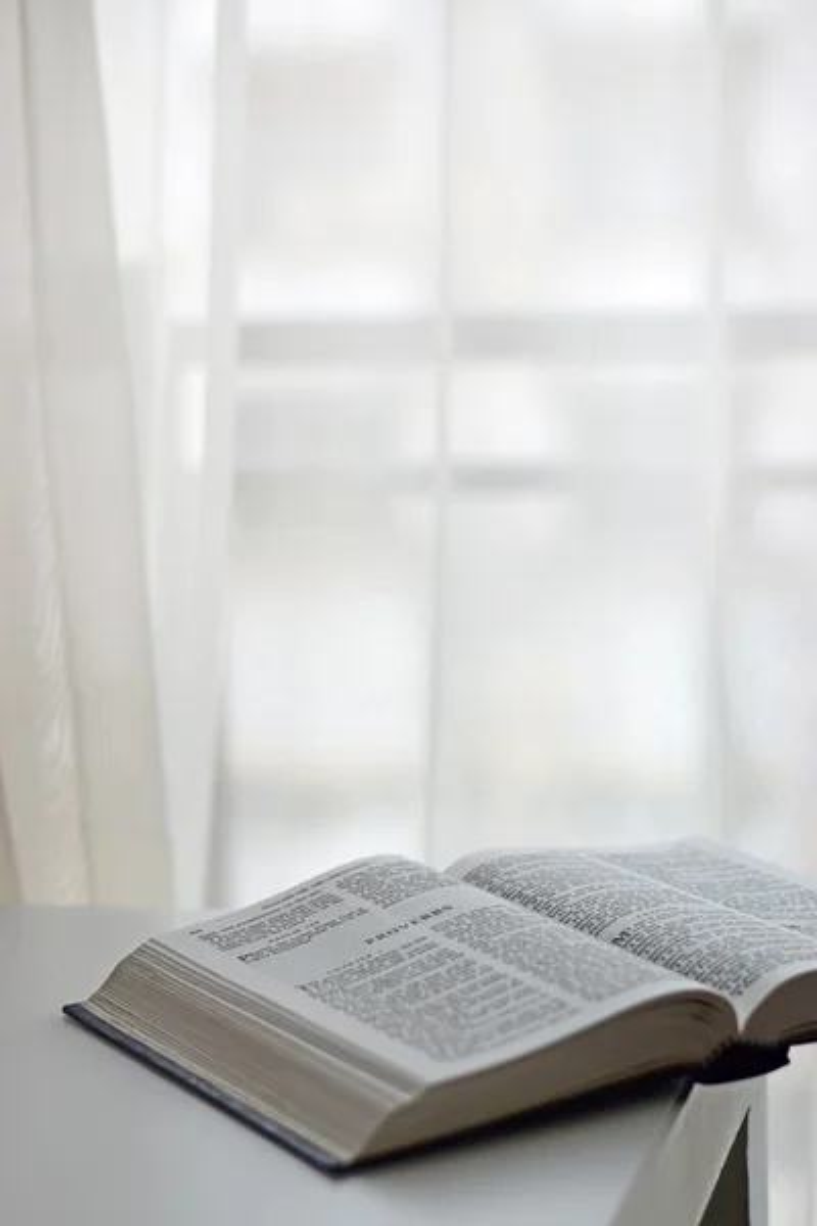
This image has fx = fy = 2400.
Input: What's the range from the camera to the book page at (x=419, y=963)?
Output: Approximately 814 millimetres.
